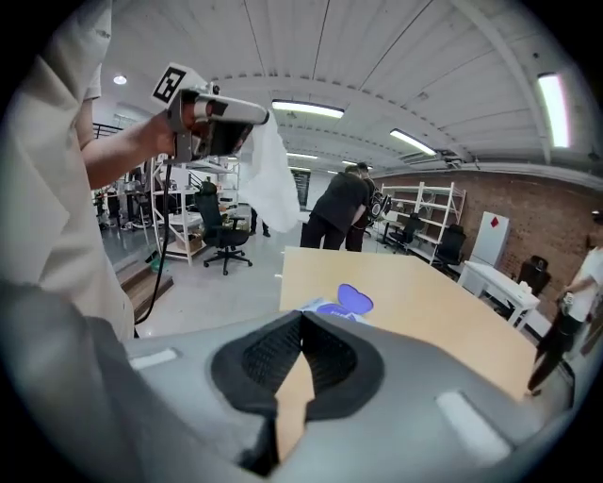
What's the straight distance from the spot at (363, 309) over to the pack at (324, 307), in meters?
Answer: 0.1 metres
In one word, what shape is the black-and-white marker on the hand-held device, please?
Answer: Square
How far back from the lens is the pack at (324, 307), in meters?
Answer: 0.3 metres
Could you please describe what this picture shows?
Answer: A fisheye view from a gripper shows a workshop-like room with a light wooden table holding a pack with a purple lid, a hand-held device gripping a white cloth, and several people, office chairs and shelves in the background.
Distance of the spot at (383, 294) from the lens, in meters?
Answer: 0.5 metres
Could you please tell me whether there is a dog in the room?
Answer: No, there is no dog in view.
